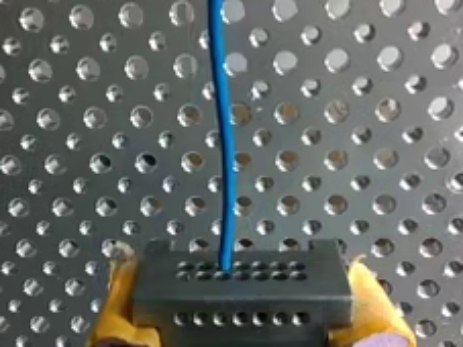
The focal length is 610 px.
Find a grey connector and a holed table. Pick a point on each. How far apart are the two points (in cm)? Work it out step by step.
Grey connector: pixel (241, 284), depth ≈ 12.5 cm
Holed table: pixel (459, 143), depth ≈ 24.7 cm
Difference across the image ≈ 9.8 cm
Depth difference = 24.7 - 12.5 = 12.2 cm
Total distance = √(difference across the image² + depth difference²) = √(9.8² + 12.2²) = 15.6 cm
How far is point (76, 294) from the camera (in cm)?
28.9
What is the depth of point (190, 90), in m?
0.249
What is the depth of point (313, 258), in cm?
13.4
